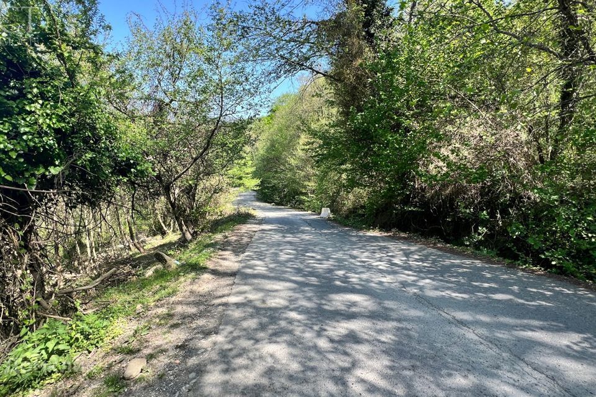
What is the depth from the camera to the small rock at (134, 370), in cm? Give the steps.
Opposite edges: (143, 357), (125, 379)
True size across the line of sight ≈ 28.5 cm
Size in pixels = √((143 - 125)² + (379 - 357)²) = 28 px
Focal length ≈ 280 px
Depth = focal length × true size / size in pixels = 280 × 28.5 / 28 = 285.0 cm
